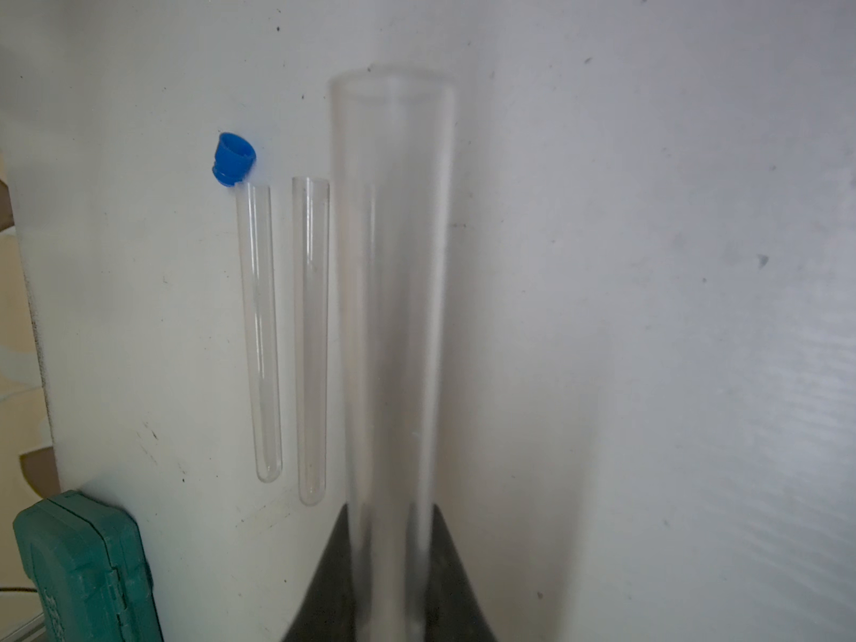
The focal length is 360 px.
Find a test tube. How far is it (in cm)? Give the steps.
Location: (251, 195)
Opposite edges: (252, 184), (266, 482)
Size in the image = sqrt((266 - 252)^2 + (482 - 184)^2) = 298 px
Actual size: about 15.8 cm
Distance from the camera = focal length * actual size / size in the image = 360 * 15.8 / 298 = 19.1 cm
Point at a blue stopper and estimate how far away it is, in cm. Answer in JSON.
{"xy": [233, 157], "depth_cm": 16.9}
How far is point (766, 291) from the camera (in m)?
0.088
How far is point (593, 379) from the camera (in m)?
0.111
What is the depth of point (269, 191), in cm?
17.4
